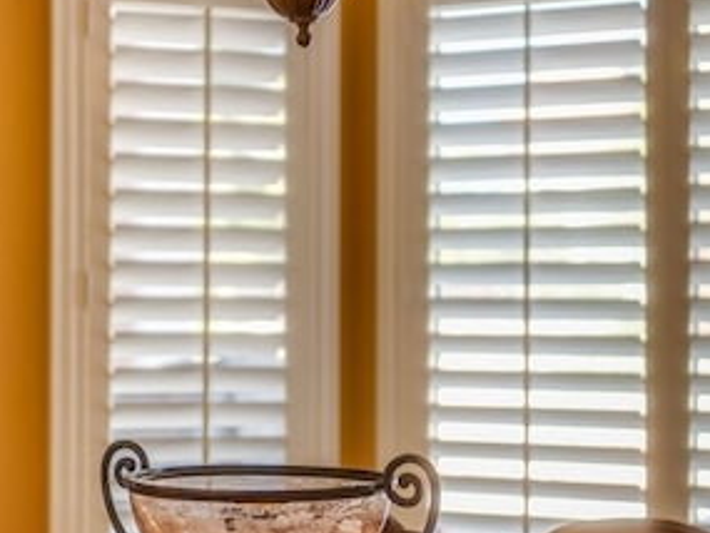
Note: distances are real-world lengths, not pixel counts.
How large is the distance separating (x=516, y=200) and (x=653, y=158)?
0.29m

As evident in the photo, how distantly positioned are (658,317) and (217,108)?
102 centimetres

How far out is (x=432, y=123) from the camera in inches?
133

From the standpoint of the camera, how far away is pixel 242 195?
3.40 m

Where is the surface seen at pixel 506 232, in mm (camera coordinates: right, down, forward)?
(314, -70, 3315)

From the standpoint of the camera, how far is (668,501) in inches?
125

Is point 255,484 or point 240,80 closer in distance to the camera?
point 255,484

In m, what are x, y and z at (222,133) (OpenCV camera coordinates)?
(-0.28, -0.29, 3.40)

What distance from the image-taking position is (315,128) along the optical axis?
343cm

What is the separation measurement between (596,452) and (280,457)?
2.19 ft

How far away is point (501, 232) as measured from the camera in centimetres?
332

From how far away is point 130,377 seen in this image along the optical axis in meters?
3.34

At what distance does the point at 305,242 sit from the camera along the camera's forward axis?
3.41m

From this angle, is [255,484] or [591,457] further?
[591,457]

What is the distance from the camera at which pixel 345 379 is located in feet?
11.3

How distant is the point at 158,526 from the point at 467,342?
1.45 metres

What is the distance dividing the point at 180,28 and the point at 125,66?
0.48ft

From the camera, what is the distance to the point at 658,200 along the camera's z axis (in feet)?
10.6

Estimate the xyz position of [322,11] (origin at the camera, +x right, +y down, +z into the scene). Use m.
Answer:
(-0.04, -0.34, 2.13)

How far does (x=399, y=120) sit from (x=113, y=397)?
33.4 inches
